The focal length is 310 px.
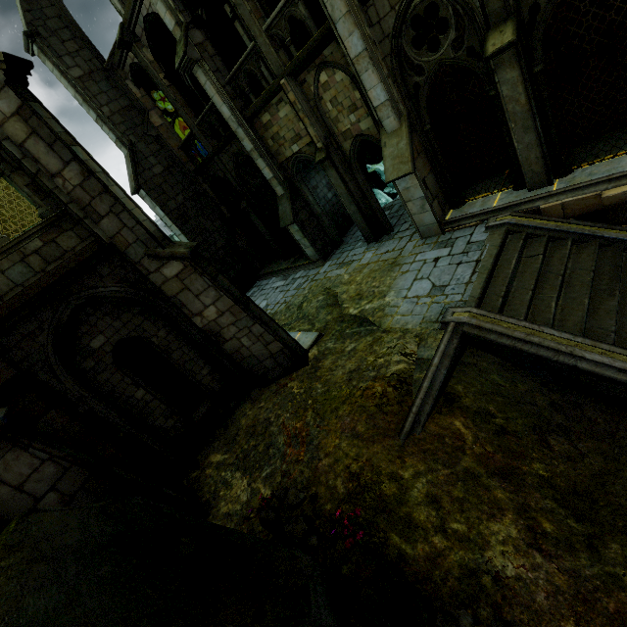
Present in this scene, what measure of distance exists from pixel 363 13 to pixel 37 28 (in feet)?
46.8

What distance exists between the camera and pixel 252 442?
7.49m

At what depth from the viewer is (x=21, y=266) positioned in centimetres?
612

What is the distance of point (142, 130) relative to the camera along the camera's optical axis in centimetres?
1544

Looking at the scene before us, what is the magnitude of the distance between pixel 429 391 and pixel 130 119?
17950 mm

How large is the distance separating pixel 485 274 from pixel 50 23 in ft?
65.4

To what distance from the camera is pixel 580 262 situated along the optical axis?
7527 mm

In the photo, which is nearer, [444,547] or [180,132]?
[444,547]

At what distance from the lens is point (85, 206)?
6.45 meters

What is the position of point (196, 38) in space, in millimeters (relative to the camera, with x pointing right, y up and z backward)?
(-4216, 9896, -11289)

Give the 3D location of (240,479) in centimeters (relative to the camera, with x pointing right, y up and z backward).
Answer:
(-158, -359, -678)

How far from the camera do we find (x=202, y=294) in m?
7.55

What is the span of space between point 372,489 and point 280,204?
40.0 ft

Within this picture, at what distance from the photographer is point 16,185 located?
6156 mm

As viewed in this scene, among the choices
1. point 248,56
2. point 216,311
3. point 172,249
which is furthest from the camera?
point 248,56

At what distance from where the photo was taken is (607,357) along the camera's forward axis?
18.7 feet

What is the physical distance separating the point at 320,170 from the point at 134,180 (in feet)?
29.4

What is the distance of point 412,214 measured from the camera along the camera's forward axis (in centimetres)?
1045

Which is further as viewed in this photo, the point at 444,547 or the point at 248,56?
the point at 248,56

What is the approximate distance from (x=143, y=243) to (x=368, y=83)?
748 centimetres

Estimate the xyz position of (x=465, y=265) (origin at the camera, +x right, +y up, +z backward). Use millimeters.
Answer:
(4138, 1317, -8516)

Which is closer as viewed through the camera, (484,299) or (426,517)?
(426,517)

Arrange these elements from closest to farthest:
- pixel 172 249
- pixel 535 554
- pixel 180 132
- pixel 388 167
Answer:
pixel 535 554 → pixel 172 249 → pixel 388 167 → pixel 180 132
